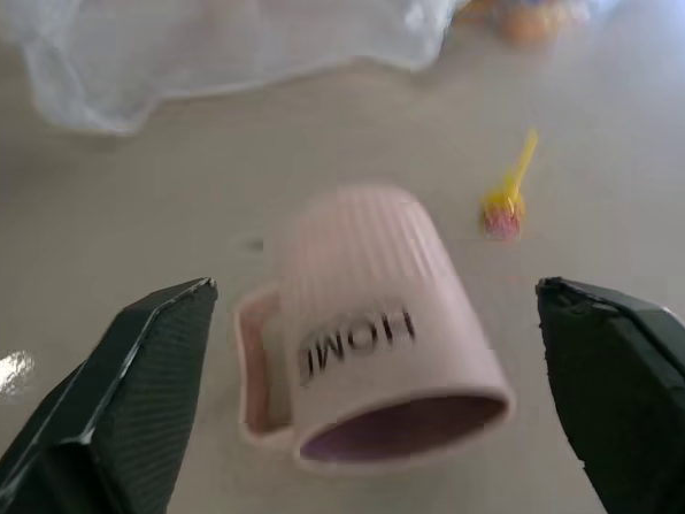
1. Is the spot at x=179, y=338 or the spot at x=301, y=73 the nearer one?
spot at x=179, y=338
2. Is the spot at x=479, y=366 or the spot at x=436, y=23 the nearer one?
spot at x=479, y=366
3. Is the spot at x=267, y=460 or the spot at x=155, y=116 the nearer one?
spot at x=267, y=460
4. How far away from the viewer does the spot at x=679, y=345 sit, in inches? Digits only.
2.6
5. In the actual world, the spot at x=179, y=338 is how far from the spot at x=155, y=116, in inches? Digits only.
11.6
